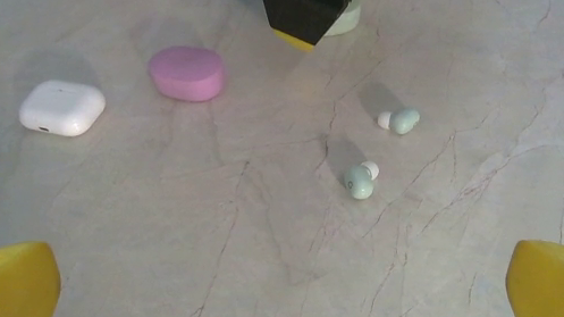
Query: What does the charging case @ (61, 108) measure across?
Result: roughly 55 millimetres
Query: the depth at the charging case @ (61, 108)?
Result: roughly 320 millimetres
